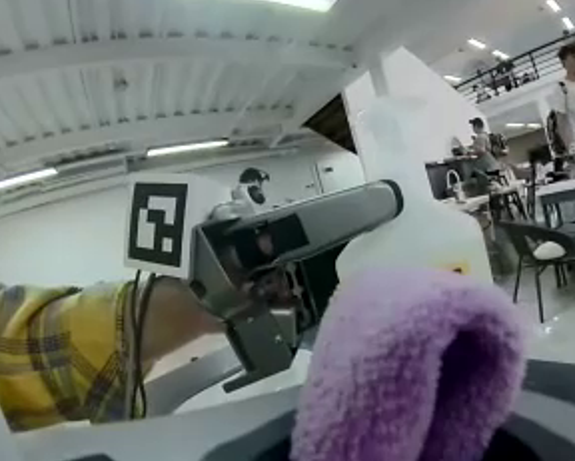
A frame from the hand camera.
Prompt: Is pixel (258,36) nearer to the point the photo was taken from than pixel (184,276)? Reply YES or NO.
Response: NO

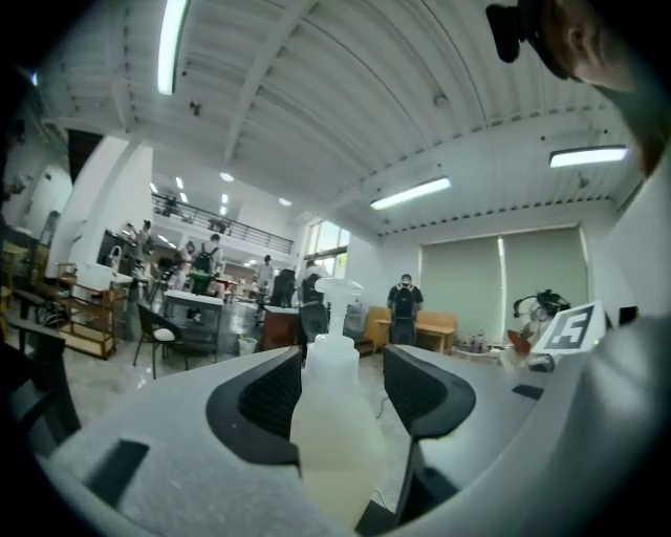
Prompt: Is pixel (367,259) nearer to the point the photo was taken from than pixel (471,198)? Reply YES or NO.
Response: NO

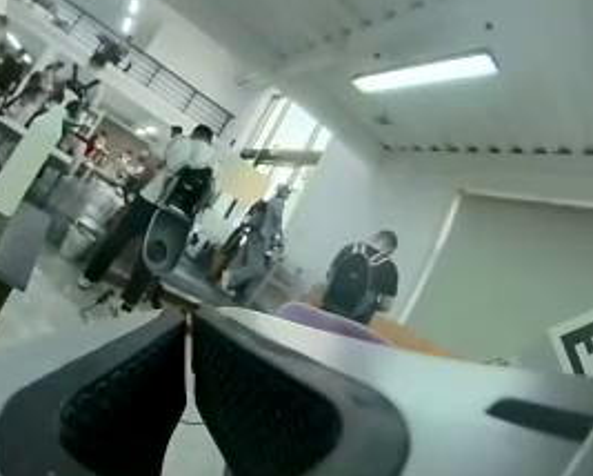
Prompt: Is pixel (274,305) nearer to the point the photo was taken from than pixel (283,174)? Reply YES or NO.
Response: YES

